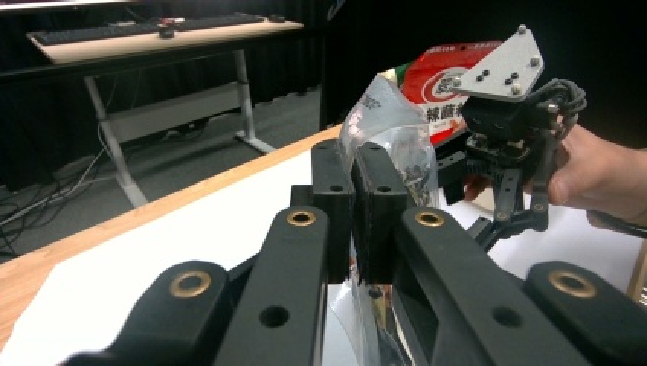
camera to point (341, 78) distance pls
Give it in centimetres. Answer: 160 cm.
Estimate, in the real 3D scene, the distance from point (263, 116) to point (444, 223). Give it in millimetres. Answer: 2575 mm.
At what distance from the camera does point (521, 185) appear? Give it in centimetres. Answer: 24 cm.
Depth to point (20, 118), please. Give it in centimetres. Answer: 163 cm.
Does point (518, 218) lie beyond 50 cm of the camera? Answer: No.
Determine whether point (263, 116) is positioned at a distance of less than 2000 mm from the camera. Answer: No.
